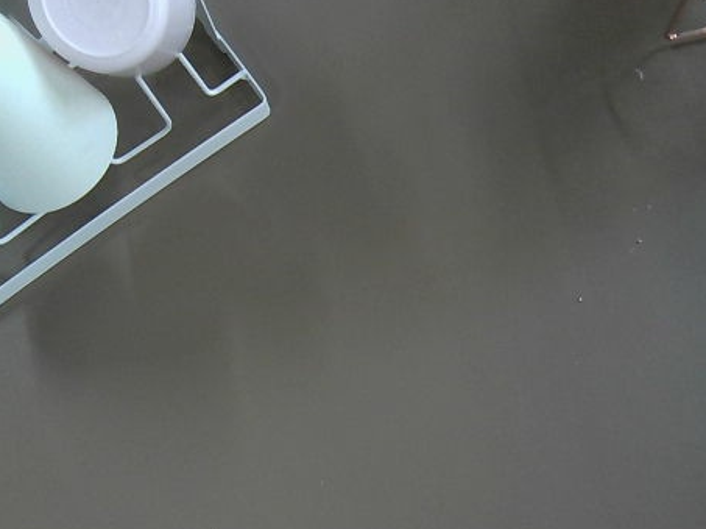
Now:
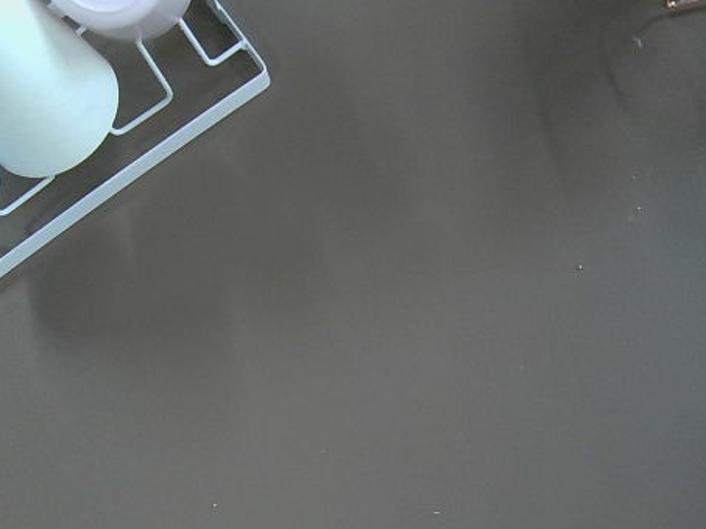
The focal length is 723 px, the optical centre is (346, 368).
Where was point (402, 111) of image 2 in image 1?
[402, 141]
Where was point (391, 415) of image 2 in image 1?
[389, 448]
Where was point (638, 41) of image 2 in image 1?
[639, 72]
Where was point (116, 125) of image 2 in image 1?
[116, 156]
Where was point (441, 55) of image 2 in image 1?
[442, 85]
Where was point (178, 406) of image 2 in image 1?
[177, 437]
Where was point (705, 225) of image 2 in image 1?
[705, 259]
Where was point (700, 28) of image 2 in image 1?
[702, 59]
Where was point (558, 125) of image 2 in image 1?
[558, 157]
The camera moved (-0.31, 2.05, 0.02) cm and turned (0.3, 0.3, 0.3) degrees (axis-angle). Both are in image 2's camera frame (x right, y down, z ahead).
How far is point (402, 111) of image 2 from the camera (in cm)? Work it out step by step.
In image 1: (402, 141)
Lens distortion: small
Without the rotation = (402, 141) rotated by (-0.3, -0.3, -0.3) degrees = (397, 145)
Parallax in y = 145 - 111 = 34 px
Pixels from centre = 145 - 368 = -223 px
Depth = (focal length × move down - pixels from centre × move ahead) / parallax = (723 × 2.05 - (-223) × 0.02) / 34 = (1482.15 - (-4.46)) / 34 = 1486.61 / 34 = 43.7 cm
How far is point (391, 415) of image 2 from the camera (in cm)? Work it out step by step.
In image 1: (389, 448)
Lens distortion: small
Without the rotation = (389, 448) rotated by (-0.3, -0.3, -0.3) degrees = (386, 452)
Parallax in y = 452 - 415 = 37 px
Pixels from centre = 452 - 368 = 84 px
Depth = (focal length × move down - pixels from centre × move ahead) / parallax = (723 × 2.05 - 84 × 0.02) / 37 = (1482.15 - 1.68) / 37 = 1480.47 / 37 = 40.0 cm
